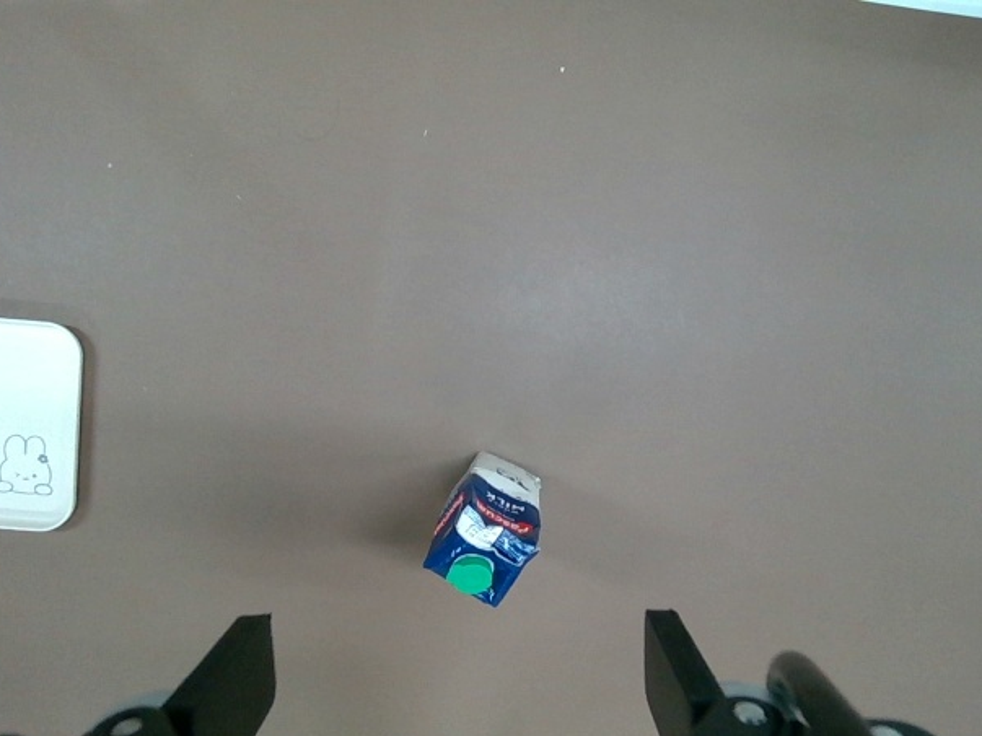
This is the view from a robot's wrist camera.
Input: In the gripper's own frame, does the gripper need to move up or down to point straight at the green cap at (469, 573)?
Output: down
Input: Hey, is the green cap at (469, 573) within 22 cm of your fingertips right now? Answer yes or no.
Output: no
